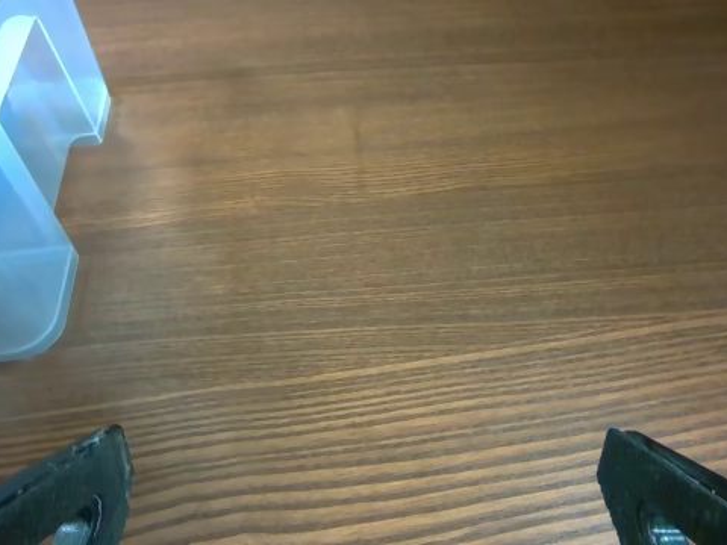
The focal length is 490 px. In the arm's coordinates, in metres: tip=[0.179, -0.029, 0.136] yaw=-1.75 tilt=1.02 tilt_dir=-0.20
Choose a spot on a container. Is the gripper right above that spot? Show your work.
Container: pixel (3, 96)
Spot straight below the gripper: (366, 534)
Error right in the picture: about -0.177 m
Error up in the picture: about 0.174 m
Picture right, in the arm's axes = (cos(yaw), sin(yaw)) = (cos(-1.75), sin(-1.75)) = (-0.178, -0.984)
Picture up, in the arm's axes = (-sin(yaw), cos(yaw)) = (0.984, -0.178)
Move = error right * picture right + error up * picture up = -0.177 * (-0.178, -0.984) + 0.174 * (0.984, -0.178) = (0.203, 0.143) m
Goal = tip + move = (0.179, -0.029) + (0.203, 0.143) = (0.382, 0.114) m
Distance to move = sqrt(0.203^2 + 0.143^2) = 0.248 m
Lined up (within 0.02 m)? 0.248 >= 0.02, so no
